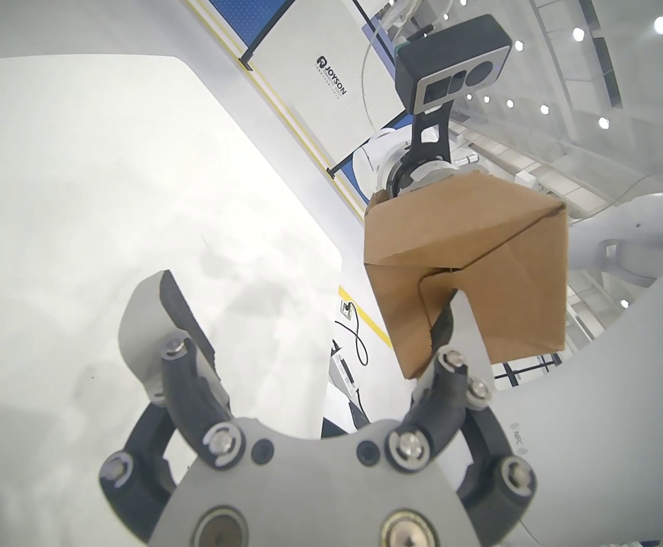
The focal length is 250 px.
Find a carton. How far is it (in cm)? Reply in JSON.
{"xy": [482, 259], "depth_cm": 10.3}
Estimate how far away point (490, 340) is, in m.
0.123
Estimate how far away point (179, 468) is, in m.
0.212
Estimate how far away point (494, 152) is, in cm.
514.2
